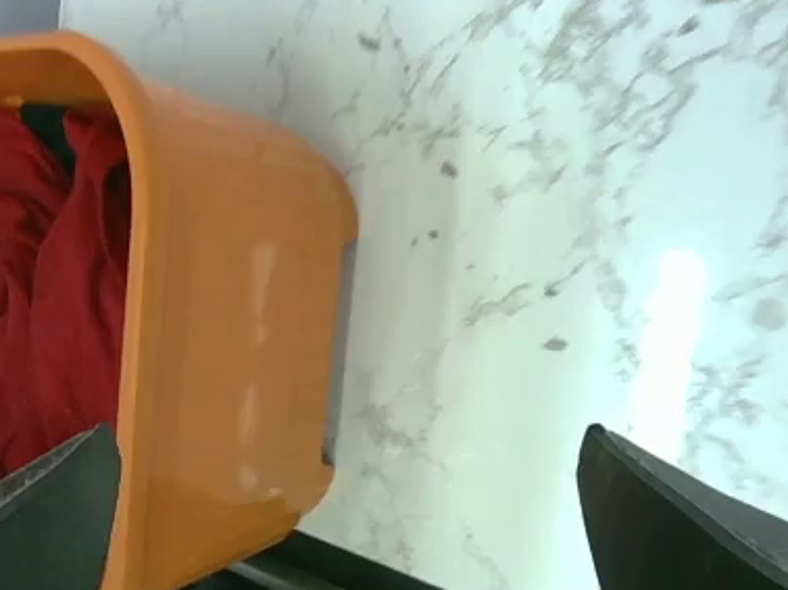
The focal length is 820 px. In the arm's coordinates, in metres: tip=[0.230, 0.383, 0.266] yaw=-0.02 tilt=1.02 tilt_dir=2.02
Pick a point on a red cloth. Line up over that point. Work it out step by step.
Red cloth: pixel (42, 232)
Spot straight below the gripper: (701, 384)
Offset right in the picture ≈ -0.337 m
Offset up in the picture ≈ 0.084 m
Picture right, in the arm's axes = (cos(yaw), sin(yaw)) = (cos(-0.02), sin(-0.02)) = (1.000, -0.020)
Picture up, in the arm's axes = (-sin(yaw), cos(yaw)) = (0.020, 1.000)
Move = offset right × picture right + offset up × picture up = -0.337 × (1.000, -0.020) + 0.084 × (0.020, 1.000) = (-0.335, 0.091) m
Target = tip + move = (0.230, 0.383) + (-0.335, 0.091) = (-0.105, 0.474) m
Length of the move = √((-0.335)² + 0.091²) = 0.347 m
Lined up before the move (within 0.02 m)? 0.347 ≥ 0.02, so no
